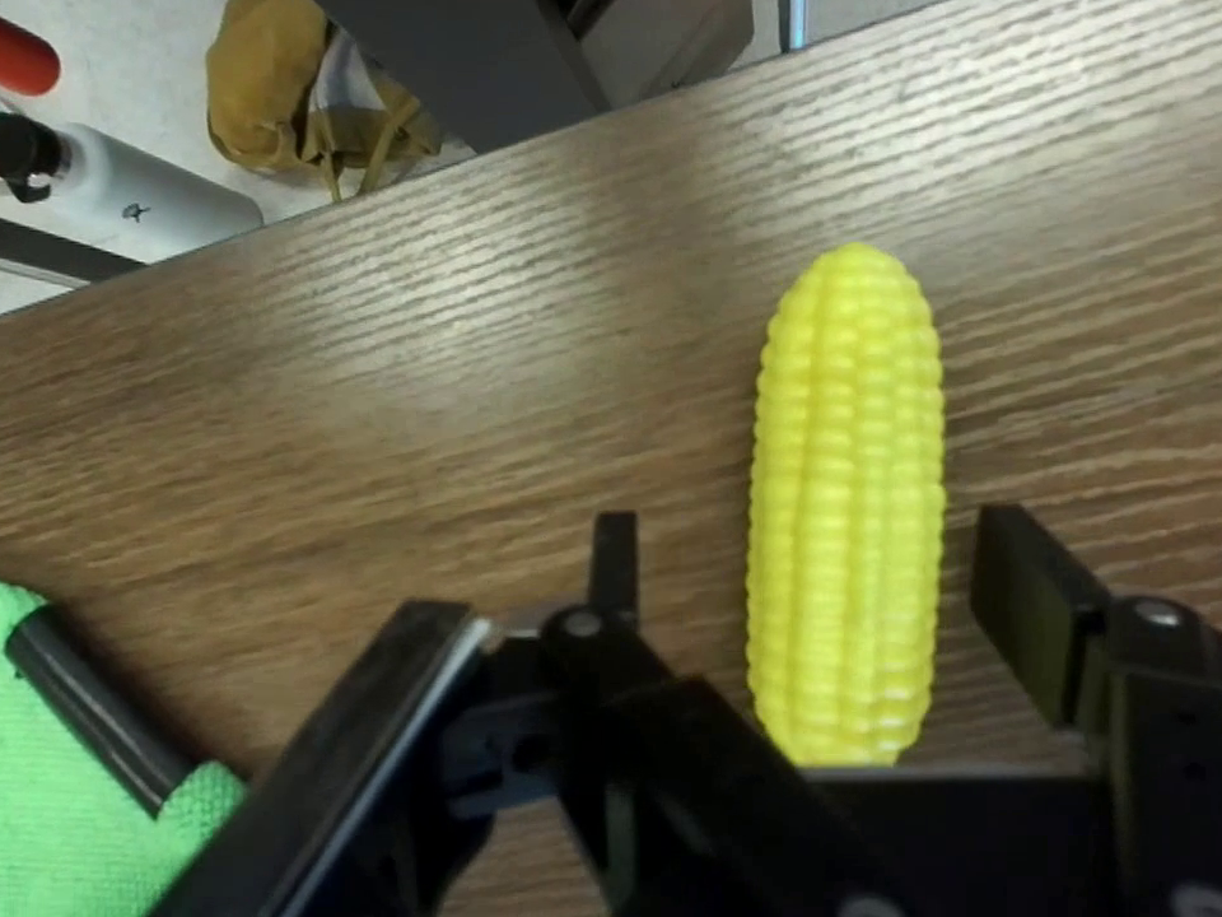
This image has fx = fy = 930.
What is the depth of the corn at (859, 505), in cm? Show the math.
True span ≈ 3.7 cm
Edges: (748, 500), (946, 509)
Span in the image = √((946 − 748)² + (509 − 500)²) = 198 px
Depth = focal length × true span / span in the image = 930 × 3.7 / 198 = 17.4 cm
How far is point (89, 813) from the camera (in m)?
0.22
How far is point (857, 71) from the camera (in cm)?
19.0
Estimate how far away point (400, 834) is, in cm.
9.4
